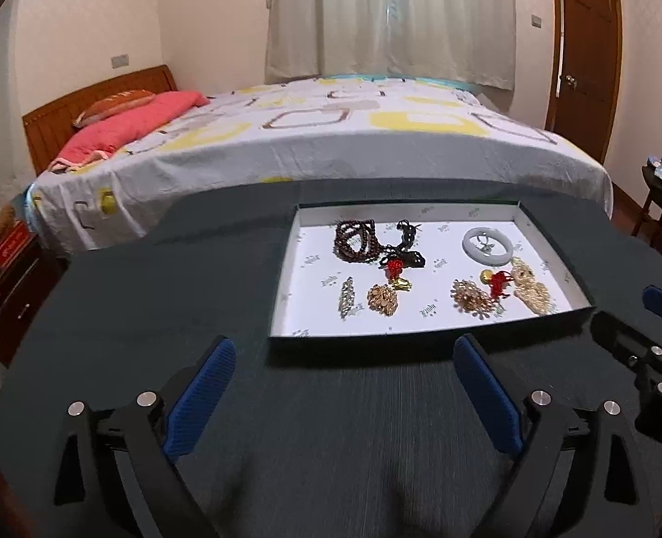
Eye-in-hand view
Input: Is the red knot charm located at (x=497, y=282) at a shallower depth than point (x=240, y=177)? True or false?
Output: True.
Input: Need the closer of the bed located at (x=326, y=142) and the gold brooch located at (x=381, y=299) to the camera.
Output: The gold brooch.
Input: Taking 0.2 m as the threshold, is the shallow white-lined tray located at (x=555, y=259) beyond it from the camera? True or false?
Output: True.
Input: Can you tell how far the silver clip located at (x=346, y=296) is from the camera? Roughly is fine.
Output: Around 0.29 m.
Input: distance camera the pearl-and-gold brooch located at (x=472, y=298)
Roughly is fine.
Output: Around 0.27 m.
